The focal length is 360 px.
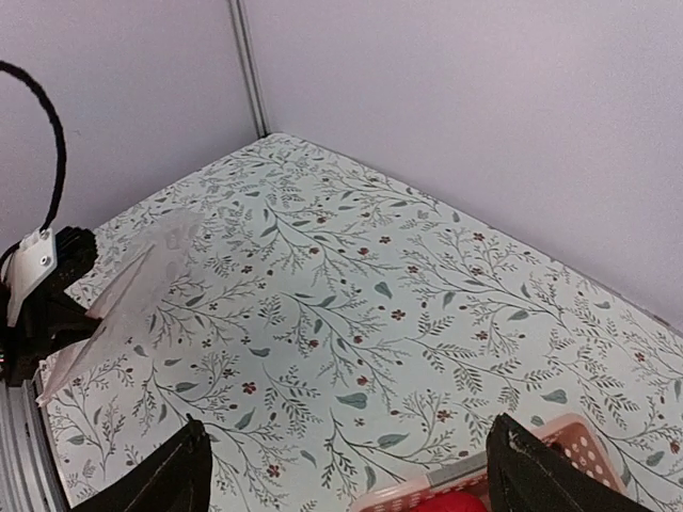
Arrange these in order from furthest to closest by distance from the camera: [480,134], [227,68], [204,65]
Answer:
[227,68] → [204,65] → [480,134]

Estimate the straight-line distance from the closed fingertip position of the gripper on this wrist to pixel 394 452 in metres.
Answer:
0.271

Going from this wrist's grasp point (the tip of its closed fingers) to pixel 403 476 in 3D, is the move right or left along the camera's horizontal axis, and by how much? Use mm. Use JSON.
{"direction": "right", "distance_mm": 57}

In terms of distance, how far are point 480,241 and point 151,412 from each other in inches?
20.13

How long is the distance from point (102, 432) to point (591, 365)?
0.599 m

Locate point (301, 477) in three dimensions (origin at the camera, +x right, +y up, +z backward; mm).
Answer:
(-41, -219, -308)

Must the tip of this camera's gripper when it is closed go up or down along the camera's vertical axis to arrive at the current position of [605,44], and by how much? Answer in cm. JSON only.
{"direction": "up", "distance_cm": 28.8}

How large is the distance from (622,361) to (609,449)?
12.0 cm

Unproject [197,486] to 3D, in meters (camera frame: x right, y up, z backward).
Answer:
(-0.040, -0.065, -0.081)

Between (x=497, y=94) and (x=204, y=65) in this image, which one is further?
(x=204, y=65)

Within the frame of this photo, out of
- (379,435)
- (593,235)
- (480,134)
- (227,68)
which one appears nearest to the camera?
(379,435)

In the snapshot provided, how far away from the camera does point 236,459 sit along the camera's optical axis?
32.5 centimetres

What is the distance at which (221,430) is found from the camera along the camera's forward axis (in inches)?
13.77

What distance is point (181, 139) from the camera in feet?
2.602

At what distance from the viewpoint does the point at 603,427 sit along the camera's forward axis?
0.960 feet

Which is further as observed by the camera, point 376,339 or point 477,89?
point 477,89

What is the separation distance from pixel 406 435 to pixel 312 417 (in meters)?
0.100

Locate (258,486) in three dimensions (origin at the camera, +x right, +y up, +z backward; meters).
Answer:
(-0.083, -0.230, -0.302)

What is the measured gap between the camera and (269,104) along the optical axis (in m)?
0.866

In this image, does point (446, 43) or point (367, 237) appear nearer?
point (446, 43)

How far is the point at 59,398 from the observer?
1.237 ft

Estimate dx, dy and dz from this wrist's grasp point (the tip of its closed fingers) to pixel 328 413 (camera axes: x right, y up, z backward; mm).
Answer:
(-17, -116, -265)

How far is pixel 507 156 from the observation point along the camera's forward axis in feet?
1.563

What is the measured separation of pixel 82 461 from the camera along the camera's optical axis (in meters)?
0.313

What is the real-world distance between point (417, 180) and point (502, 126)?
8.29 inches

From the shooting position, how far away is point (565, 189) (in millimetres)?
431

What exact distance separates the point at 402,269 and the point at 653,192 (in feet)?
1.172
